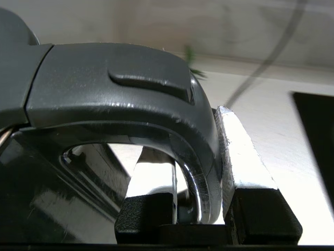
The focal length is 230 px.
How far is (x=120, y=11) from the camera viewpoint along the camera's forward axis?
1.930 ft

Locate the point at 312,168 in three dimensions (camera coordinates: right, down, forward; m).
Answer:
(0.311, 0.092, 0.469)

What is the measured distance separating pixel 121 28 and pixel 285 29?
0.421 m

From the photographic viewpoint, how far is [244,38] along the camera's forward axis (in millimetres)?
581

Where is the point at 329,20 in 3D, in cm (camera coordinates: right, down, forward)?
(38.4, -24.7, 52.0)

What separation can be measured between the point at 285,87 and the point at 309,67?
0.078 meters

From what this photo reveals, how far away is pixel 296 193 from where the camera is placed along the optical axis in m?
0.431

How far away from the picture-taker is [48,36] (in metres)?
0.529

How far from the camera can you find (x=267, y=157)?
488 mm

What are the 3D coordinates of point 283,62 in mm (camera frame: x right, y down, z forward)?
(319, -172, 612)

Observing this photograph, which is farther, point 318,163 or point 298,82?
point 298,82

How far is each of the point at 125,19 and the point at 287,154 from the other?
1.698 ft

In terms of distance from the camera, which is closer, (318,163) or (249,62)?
(318,163)

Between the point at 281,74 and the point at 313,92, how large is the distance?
10.5 centimetres

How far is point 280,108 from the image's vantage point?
0.590 m

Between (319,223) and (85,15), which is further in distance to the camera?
(85,15)

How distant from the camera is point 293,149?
502mm

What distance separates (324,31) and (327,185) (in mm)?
368

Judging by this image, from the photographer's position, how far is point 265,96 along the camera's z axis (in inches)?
24.48

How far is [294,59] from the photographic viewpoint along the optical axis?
0.598 metres

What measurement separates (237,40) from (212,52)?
71 millimetres
